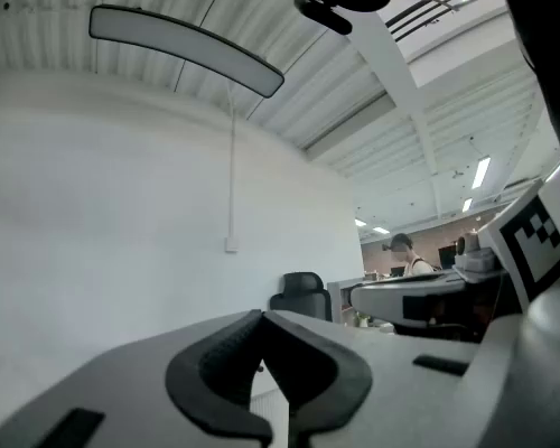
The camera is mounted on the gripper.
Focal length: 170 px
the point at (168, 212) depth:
0.852 m.
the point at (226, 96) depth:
1.274 m.
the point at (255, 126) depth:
1.582 m.
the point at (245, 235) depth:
1.162 m.
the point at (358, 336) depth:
0.069 m.
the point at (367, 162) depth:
2.264 m.
